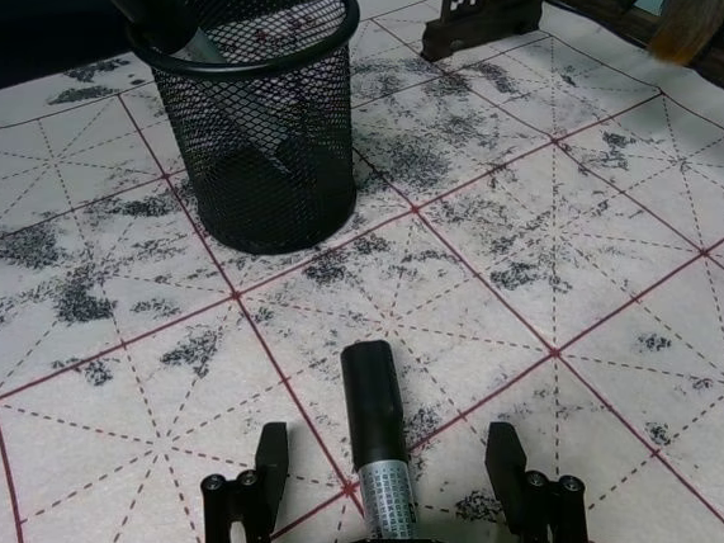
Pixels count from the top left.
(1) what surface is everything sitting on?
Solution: A white sheet with a red grid, dashed guide lines and dark ink-like smudges.
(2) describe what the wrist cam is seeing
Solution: A black mesh pen holder stands on a white sheet printed with red grid lines and covered in dark smudges. A black-capped cylinder with a printed label sits between the two black gripper fingers in front. At the back there's a dark wooden-looking stand and part of a brown brush-like tip.
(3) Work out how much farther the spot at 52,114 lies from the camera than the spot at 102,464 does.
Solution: Approx. 14 centimetres.
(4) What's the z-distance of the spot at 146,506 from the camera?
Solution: Approx. 17 centimetres.
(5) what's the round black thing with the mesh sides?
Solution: It's a mesh pen holder with something standing in it.
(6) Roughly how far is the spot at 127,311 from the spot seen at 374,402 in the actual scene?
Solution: Approx. 12 centimetres.
